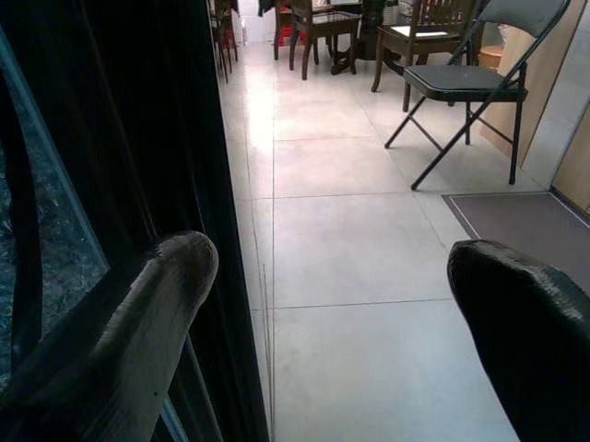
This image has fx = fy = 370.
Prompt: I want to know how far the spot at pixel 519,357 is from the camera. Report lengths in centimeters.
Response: 7.3cm

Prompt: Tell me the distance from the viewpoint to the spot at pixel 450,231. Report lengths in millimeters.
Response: 1306mm

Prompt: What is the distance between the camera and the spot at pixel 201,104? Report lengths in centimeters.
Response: 18.6cm

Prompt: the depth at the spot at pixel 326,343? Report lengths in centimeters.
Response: 94.8cm

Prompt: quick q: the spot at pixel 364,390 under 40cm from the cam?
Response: no

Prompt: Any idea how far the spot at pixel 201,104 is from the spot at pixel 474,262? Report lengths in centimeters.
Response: 14.8cm

